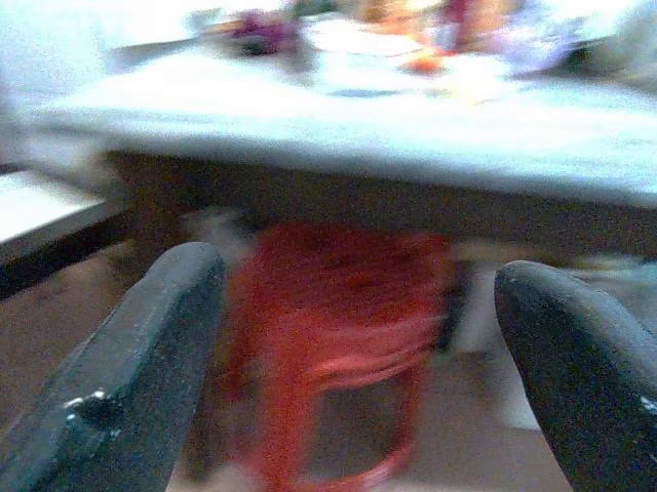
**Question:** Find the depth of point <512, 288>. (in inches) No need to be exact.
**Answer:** 4

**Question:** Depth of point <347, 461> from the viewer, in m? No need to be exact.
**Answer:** 0.85

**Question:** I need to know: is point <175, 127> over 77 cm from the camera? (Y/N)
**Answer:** N.

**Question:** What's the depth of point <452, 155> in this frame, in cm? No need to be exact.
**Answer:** 35

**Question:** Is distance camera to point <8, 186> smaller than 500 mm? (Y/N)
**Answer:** N.

